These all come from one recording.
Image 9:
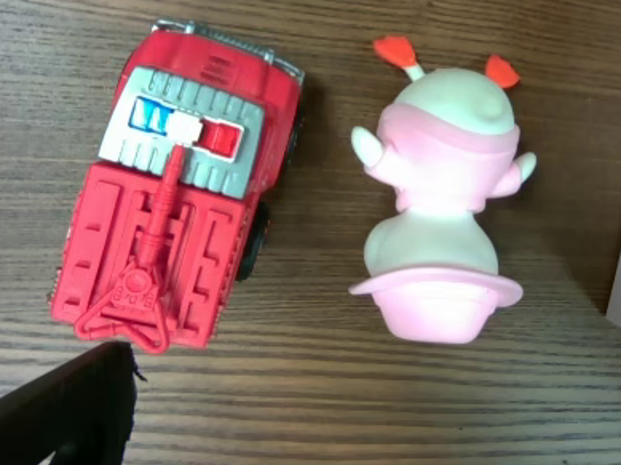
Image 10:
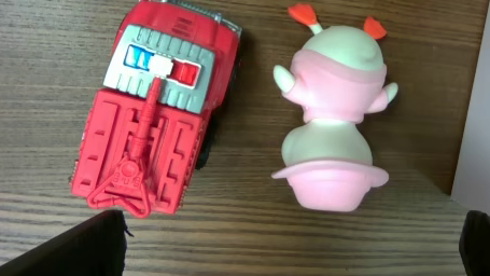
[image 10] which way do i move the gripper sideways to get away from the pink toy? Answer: Left
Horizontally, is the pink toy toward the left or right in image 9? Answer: Right
